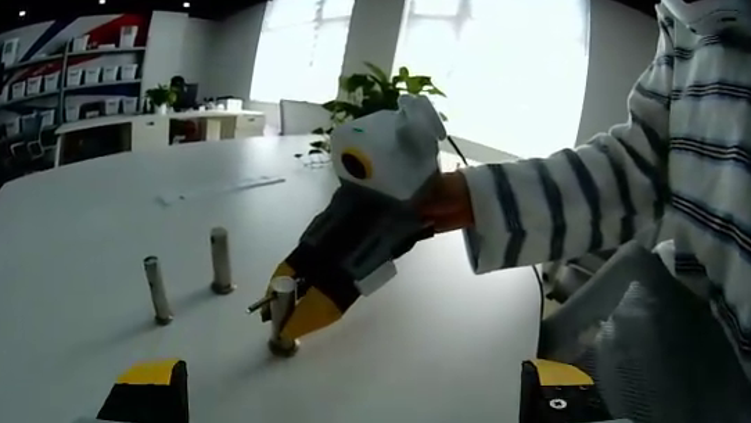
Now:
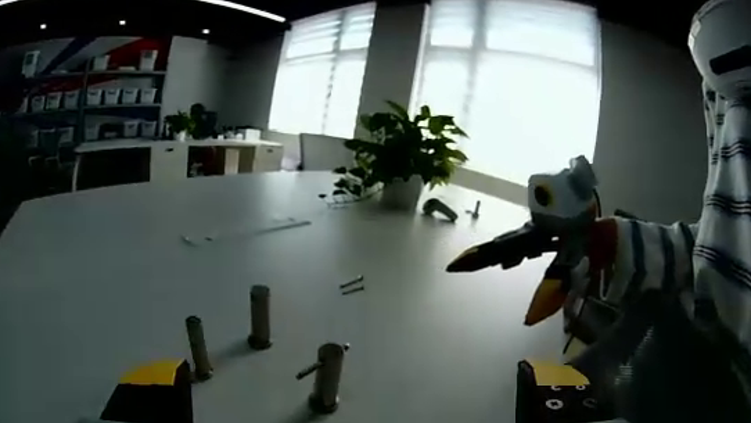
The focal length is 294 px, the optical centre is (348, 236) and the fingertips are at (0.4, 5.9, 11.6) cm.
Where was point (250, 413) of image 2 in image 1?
[207, 357]
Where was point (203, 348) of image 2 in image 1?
[162, 291]
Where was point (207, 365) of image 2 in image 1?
[167, 310]
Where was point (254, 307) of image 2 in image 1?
[214, 250]
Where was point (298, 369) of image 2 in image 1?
[251, 303]
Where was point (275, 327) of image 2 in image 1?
[236, 273]
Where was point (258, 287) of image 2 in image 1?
[217, 229]
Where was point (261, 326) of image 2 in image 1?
[221, 270]
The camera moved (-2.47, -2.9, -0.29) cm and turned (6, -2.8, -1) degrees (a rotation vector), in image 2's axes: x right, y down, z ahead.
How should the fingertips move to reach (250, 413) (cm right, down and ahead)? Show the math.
In image 1: (207, 357)
Lens distortion: too large to triangulate
Depth ~ 19.8 cm
Right of the camera ~ -8.0 cm
Down from the camera ~ 14.4 cm
Offset = (right, down, depth) - fingertips = (-8.0, 14.4, 19.8) - (0.4, 5.9, 11.6) = (-8.4, 8.5, 8.2) cm
Is that point where the fingertips would close? no
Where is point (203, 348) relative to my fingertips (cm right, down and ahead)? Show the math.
In image 1: (162, 291)
Lens distortion: too large to triangulate
Depth ~ 21.1 cm
Right of the camera ~ -12.1 cm
Down from the camera ~ 9.3 cm
Offset = (right, down, depth) - fingertips = (-12.1, 9.3, 21.1) - (0.4, 5.9, 11.6) = (-12.5, 3.4, 9.5) cm
Is that point where the fingertips would close? no
